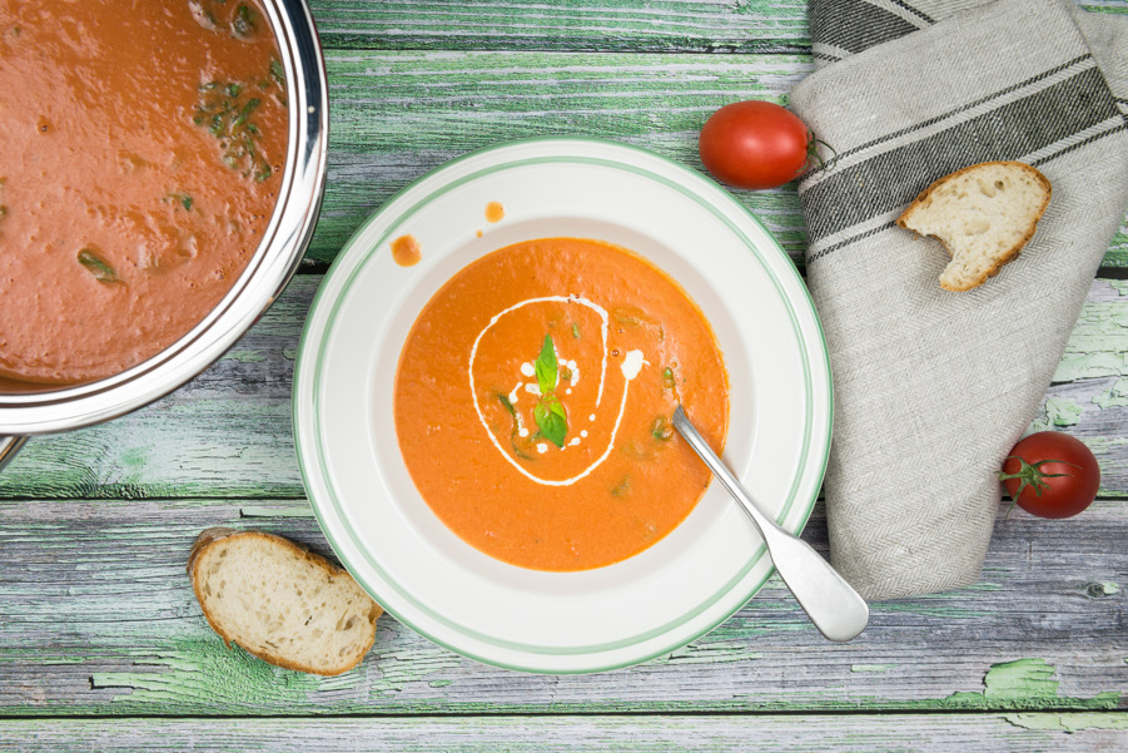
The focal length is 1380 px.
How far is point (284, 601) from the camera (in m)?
0.64
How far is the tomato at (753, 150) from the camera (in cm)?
63.4
